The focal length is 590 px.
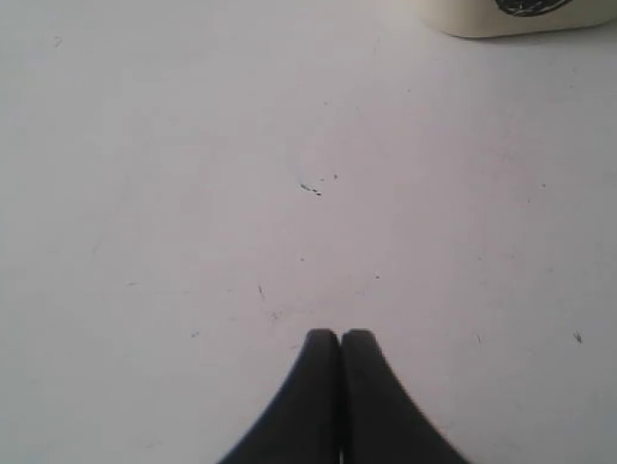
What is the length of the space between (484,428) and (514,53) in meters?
0.268

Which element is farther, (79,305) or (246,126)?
(246,126)

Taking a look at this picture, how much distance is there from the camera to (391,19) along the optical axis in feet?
1.424

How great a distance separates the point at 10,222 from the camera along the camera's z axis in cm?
31.0

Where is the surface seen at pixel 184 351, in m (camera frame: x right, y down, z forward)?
(-0.051, 0.049, 0.249)

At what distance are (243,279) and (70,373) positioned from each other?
0.079 meters

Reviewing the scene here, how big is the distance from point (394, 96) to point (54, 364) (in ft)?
0.788

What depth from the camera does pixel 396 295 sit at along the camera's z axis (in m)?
0.262

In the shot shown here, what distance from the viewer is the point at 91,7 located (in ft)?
1.551

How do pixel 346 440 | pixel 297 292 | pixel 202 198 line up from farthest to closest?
1. pixel 202 198
2. pixel 297 292
3. pixel 346 440

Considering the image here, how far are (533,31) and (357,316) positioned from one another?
0.255 meters

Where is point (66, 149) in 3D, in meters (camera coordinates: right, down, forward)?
(-0.140, -0.048, 0.349)

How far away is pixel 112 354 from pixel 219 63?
0.229m

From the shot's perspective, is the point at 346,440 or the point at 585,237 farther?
the point at 585,237

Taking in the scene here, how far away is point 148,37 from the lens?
1.430 feet

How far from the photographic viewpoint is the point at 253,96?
37.6 cm

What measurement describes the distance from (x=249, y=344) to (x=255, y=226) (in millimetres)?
68

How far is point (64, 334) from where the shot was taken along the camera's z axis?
0.259 m

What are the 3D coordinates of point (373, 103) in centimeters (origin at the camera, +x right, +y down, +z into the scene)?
(4.1, -7.9, 36.3)

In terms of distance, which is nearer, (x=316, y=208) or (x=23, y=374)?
(x=23, y=374)

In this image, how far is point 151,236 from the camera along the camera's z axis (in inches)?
11.66

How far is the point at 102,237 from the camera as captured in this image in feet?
0.977

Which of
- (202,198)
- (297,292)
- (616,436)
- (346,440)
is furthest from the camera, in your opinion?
(202,198)
